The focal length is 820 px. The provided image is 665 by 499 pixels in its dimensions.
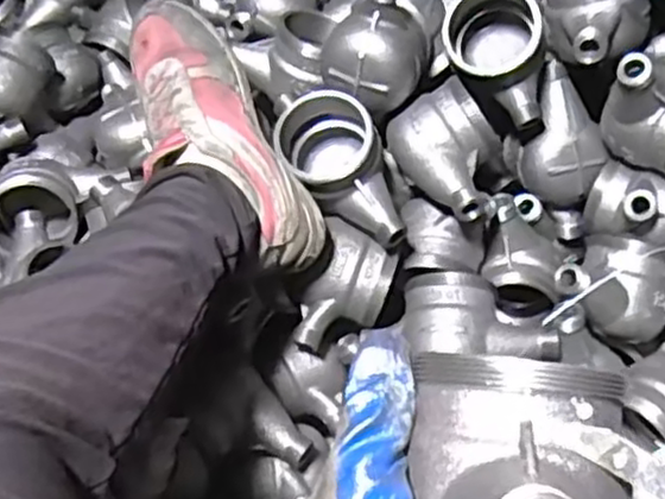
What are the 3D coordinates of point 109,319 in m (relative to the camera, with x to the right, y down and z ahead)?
(-0.110, 0.034, 0.404)

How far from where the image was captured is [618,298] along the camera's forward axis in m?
0.674

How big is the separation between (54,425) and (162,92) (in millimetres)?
320

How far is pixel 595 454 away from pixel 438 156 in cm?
42.4

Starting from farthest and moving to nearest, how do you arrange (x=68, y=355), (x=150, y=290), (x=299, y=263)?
(x=299, y=263) > (x=150, y=290) > (x=68, y=355)

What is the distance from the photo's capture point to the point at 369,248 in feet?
2.171

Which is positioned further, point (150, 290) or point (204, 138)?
point (204, 138)

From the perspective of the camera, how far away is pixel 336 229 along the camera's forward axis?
0.660 m

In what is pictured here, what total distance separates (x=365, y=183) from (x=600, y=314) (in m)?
0.231

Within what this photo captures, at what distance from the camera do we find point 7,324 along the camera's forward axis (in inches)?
14.19

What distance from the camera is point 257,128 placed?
62.0cm

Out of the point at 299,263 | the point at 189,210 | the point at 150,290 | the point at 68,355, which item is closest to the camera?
the point at 68,355

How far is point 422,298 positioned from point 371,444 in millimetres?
392

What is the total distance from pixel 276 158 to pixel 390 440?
35.4 cm

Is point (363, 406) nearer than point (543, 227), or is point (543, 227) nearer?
point (363, 406)

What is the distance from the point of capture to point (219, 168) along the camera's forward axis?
1.825 feet

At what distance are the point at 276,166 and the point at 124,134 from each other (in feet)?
0.814

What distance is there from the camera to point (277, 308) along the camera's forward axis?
682 mm

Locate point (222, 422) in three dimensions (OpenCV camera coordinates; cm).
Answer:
(-8.3, 13.0, 61.6)

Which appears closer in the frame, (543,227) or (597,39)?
(597,39)

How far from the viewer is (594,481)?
0.262 meters

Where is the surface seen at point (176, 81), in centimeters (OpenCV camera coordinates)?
(-11.2, -12.0, 58.7)

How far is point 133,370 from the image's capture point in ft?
1.310
